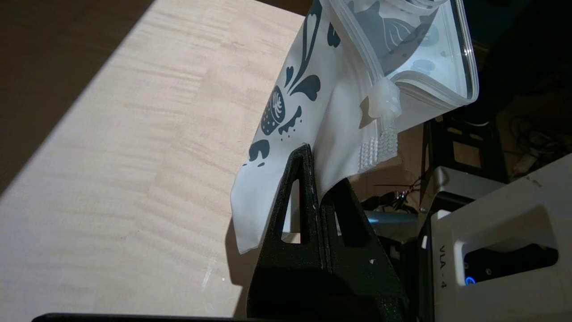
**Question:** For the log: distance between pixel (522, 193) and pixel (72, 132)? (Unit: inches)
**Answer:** Somewhere around 17.1 inches.

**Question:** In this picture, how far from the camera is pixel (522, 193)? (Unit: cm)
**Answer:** I'd estimate 32.0 centimetres.

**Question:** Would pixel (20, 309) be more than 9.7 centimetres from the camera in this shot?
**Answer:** Yes.

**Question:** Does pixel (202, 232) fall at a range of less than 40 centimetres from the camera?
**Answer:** Yes.

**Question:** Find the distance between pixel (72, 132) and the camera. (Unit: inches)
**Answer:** Roughly 8.3 inches.

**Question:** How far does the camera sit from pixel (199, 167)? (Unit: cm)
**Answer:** Close to 22.0 centimetres.

